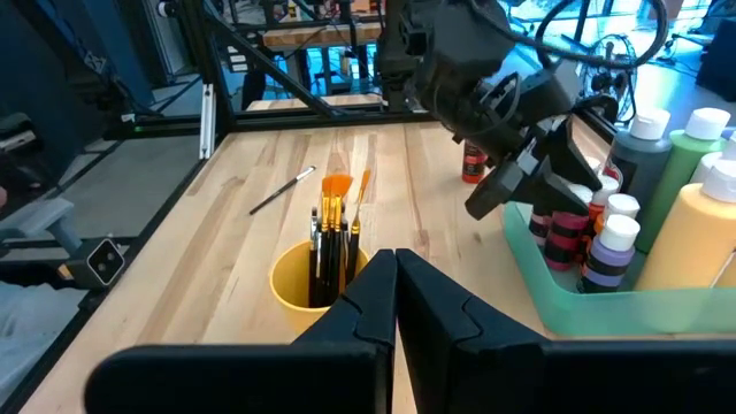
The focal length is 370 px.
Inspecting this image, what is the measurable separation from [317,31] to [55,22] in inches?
43.95

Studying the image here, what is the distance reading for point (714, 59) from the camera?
8.997 feet

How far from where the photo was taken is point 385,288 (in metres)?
0.078

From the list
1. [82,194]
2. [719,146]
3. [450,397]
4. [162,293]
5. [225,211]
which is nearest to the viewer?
[450,397]

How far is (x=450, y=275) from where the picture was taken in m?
0.423

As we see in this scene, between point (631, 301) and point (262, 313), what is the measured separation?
0.344m

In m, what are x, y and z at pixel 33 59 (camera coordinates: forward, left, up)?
(2.281, 2.055, 0.887)

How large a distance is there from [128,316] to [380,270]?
42.5 cm

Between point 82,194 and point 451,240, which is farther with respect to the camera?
point 82,194

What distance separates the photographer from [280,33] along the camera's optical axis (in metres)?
1.648

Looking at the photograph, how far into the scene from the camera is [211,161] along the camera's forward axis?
0.694 m

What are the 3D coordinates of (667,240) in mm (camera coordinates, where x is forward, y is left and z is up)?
(310, -254, -32)

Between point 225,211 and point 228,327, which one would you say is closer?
point 228,327

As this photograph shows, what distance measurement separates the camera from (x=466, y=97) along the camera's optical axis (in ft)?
1.141

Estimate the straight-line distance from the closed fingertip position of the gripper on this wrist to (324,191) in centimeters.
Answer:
21.1

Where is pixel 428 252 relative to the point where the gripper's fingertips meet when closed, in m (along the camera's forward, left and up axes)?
(0.346, -0.066, -0.042)

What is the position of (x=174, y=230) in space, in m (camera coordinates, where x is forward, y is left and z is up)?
(0.525, 0.271, -0.040)

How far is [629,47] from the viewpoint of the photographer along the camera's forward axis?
235.6 cm

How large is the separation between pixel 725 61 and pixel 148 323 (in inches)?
149.49

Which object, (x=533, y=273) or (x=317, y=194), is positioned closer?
(x=533, y=273)

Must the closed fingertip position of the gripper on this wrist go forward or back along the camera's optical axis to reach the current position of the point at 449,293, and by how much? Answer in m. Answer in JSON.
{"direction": "back", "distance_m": 0.033}

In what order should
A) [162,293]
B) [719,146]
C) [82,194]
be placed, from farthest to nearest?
1. [82,194]
2. [162,293]
3. [719,146]

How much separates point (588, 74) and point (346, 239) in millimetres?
2544

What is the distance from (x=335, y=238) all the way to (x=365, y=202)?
23.7cm

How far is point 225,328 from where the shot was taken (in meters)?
0.383

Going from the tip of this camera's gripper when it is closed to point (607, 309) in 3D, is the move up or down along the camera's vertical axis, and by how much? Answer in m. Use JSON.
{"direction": "down", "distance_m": 0.072}

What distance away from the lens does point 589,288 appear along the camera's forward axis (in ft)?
1.165
